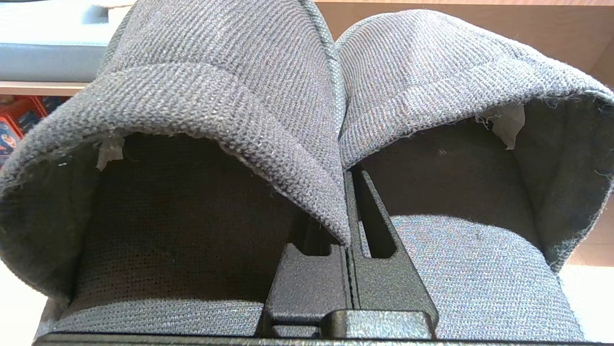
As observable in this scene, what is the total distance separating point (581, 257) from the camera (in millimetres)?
842
